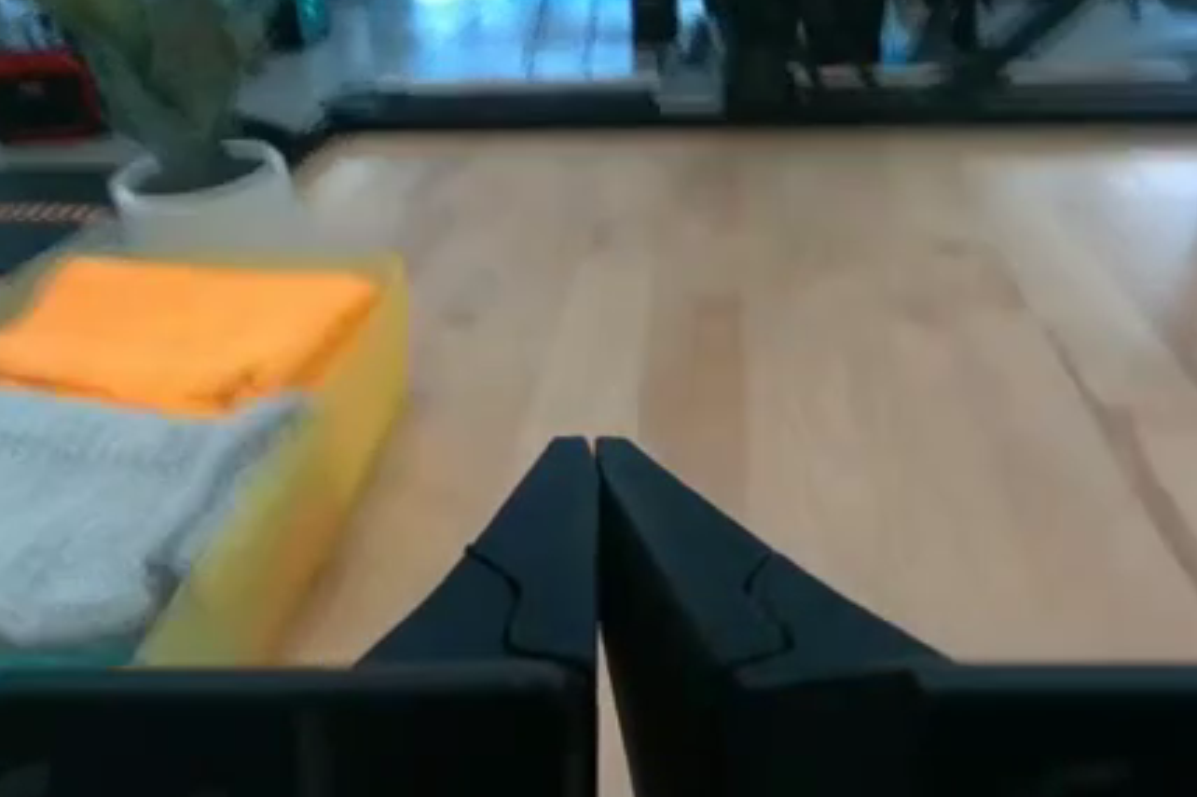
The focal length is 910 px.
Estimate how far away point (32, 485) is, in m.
0.31
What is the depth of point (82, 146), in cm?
376.3
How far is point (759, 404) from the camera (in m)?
0.41
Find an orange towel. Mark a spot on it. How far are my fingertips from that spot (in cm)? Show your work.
Where the fingertips would meet: at (595, 486), depth ≈ 11.0 cm
Orange towel: at (177, 336), depth ≈ 37.8 cm
Forward = object depth - fingertip depth = 37.8 - 11.0 = 26.8 cm
Right of the fingertips ≈ -14.9 cm
Down from the fingertips ≈ -1.5 cm
Total distance = √(forward² + right² + down²) = √(26.8² + (-14.9)² + (-1.5)²) = 30.7 cm
